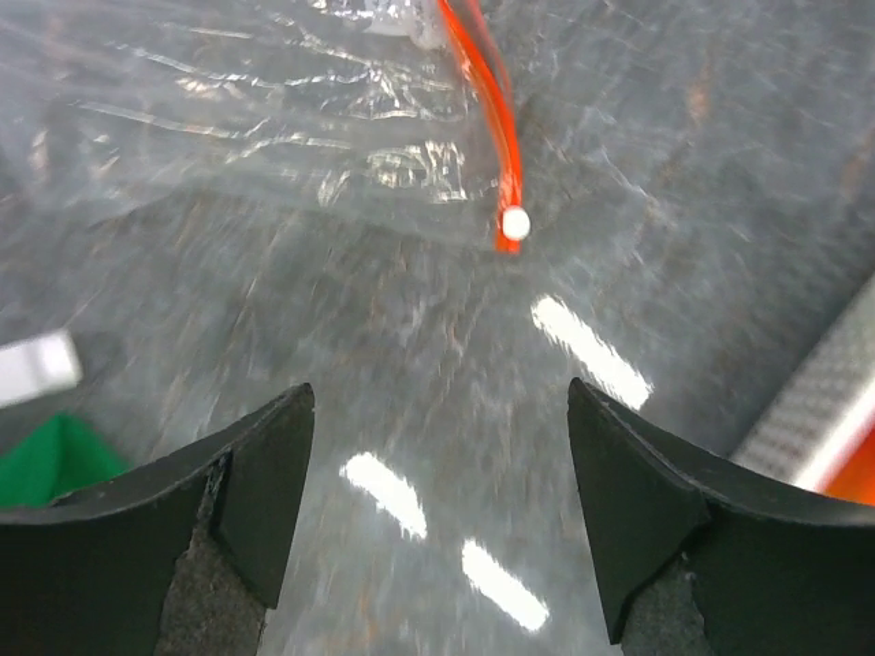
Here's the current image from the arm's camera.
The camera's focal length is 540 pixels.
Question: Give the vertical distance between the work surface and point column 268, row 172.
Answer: around 0mm

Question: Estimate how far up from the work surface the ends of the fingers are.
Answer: around 157mm

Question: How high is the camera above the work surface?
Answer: around 306mm

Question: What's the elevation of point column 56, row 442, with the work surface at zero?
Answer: around 18mm

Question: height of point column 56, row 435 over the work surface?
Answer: around 17mm

